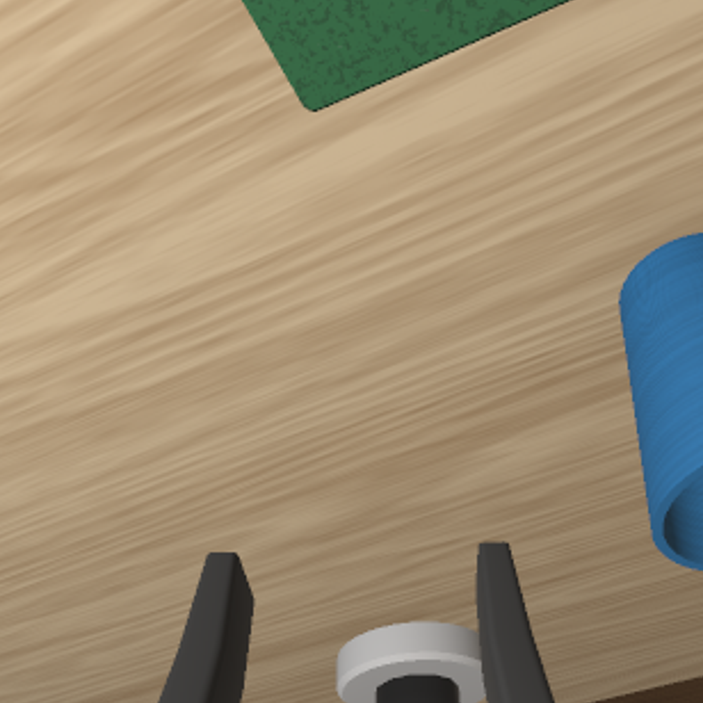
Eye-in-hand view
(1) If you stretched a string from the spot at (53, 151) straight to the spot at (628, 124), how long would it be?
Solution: 15.4 cm
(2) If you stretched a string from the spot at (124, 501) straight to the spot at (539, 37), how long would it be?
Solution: 24.1 cm
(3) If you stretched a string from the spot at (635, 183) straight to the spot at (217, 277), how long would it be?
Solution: 12.8 cm
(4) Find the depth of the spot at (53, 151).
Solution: 22.8 cm
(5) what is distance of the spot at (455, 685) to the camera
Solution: 43.1 cm
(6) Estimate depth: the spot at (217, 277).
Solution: 25.7 cm
